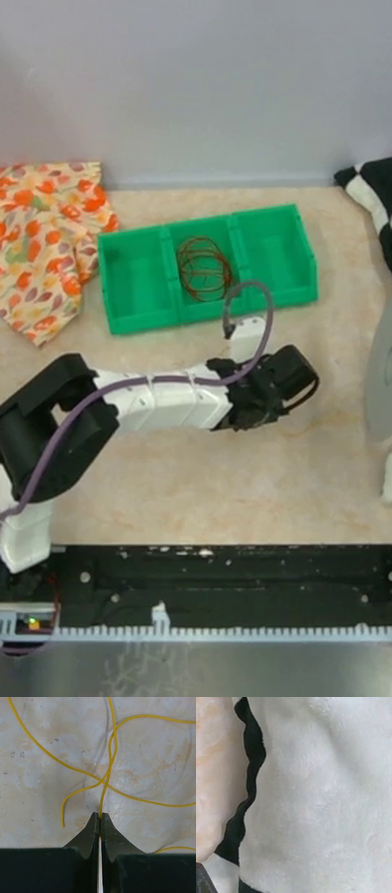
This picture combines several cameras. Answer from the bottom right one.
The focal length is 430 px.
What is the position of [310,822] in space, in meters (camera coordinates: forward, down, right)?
(0.238, 0.015, 0.008)

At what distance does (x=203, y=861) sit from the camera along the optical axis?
37.3 cm

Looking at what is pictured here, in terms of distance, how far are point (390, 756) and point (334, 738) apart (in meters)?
0.029

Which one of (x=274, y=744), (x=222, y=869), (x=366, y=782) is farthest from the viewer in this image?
(x=222, y=869)

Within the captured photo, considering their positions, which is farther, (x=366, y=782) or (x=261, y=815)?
(x=261, y=815)

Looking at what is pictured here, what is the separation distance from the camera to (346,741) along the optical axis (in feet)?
0.742

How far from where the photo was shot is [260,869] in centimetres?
27.0

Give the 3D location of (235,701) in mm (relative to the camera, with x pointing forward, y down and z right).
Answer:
(356, -78, -49)

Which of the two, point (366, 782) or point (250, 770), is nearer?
point (366, 782)

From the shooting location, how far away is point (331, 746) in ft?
0.767

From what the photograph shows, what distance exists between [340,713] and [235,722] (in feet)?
0.610

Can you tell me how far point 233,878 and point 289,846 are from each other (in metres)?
0.102

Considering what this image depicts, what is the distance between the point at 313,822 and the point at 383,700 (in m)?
0.069

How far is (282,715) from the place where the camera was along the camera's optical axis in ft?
0.866

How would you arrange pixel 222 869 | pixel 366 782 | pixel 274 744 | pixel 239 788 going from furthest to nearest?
1. pixel 239 788
2. pixel 222 869
3. pixel 274 744
4. pixel 366 782

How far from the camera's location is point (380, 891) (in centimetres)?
22.8

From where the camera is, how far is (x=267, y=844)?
0.876 ft

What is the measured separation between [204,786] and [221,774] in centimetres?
1.9

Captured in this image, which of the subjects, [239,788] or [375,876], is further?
[239,788]

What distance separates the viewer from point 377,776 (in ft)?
0.729

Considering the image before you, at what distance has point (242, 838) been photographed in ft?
1.080

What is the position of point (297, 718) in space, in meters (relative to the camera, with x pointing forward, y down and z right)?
(0.250, -0.043, 0.001)

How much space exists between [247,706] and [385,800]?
0.163 m
